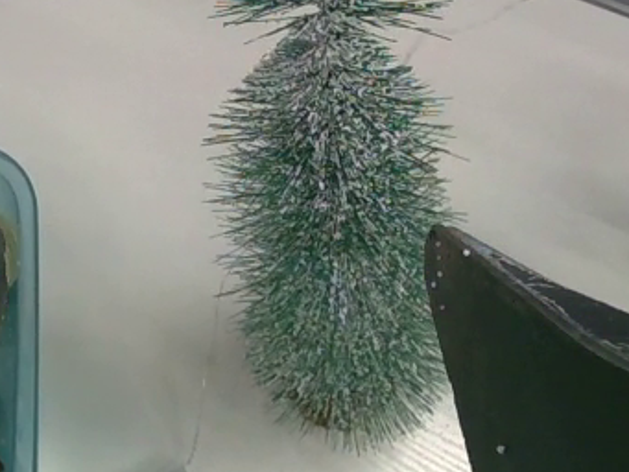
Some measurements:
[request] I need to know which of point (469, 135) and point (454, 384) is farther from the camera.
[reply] Point (469, 135).
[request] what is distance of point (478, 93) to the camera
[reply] ~709mm.
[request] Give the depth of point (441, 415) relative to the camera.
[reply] ~526mm.
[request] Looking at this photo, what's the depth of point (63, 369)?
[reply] ~532mm.
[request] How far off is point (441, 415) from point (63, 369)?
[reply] ~274mm.
